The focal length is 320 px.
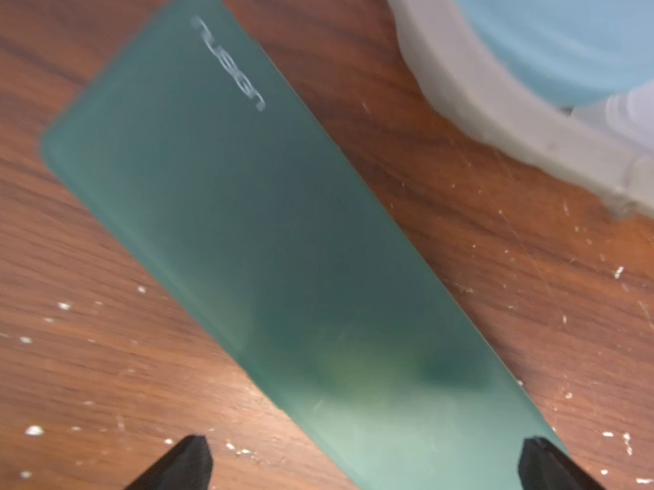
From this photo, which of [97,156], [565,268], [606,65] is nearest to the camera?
[606,65]

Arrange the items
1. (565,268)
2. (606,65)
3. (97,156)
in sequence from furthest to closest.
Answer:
(565,268), (97,156), (606,65)

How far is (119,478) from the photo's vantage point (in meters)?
0.144

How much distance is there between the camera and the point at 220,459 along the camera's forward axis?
0.141 metres

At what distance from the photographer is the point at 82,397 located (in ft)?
0.458

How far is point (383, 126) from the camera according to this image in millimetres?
121

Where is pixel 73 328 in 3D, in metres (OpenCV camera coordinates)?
(-0.098, 0.031, 0.136)

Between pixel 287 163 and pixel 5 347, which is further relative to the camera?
pixel 5 347

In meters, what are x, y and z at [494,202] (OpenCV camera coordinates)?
(0.069, -0.016, 0.123)

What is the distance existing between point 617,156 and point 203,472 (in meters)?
0.126

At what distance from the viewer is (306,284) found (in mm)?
105

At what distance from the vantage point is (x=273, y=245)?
0.104 m

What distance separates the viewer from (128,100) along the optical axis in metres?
0.100

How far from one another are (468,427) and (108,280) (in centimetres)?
14.5

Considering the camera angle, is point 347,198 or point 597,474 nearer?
point 347,198

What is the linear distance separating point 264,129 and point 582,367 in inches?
6.44

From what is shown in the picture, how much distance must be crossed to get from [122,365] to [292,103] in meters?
0.118

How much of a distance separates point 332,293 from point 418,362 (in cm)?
3.7

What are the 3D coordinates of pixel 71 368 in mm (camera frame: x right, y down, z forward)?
(-101, 47, 138)

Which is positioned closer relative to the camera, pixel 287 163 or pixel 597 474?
pixel 287 163

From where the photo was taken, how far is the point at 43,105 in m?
0.125

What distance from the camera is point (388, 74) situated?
4.65 inches

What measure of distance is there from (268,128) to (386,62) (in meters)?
0.053
